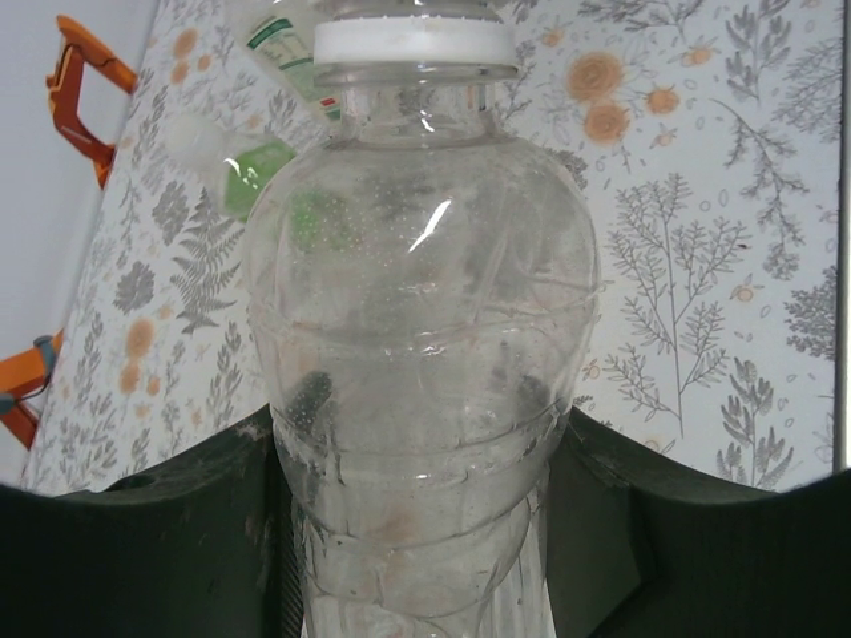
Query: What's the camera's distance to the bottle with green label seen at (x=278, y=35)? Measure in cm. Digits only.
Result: 37.6
